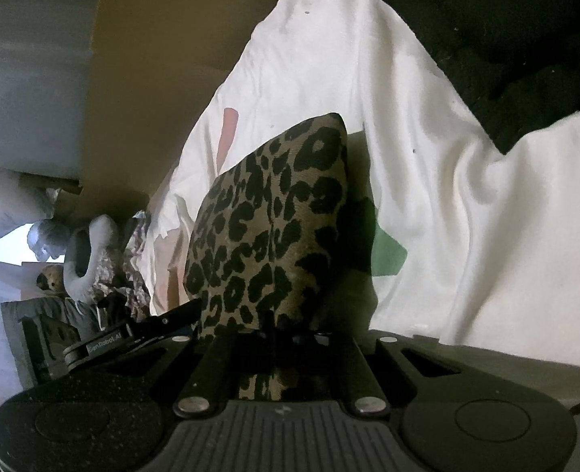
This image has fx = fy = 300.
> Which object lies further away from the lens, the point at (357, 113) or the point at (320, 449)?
the point at (357, 113)
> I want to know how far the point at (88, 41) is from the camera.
36.9 centimetres
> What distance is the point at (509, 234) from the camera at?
8.9 centimetres
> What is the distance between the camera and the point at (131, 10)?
24.1 centimetres
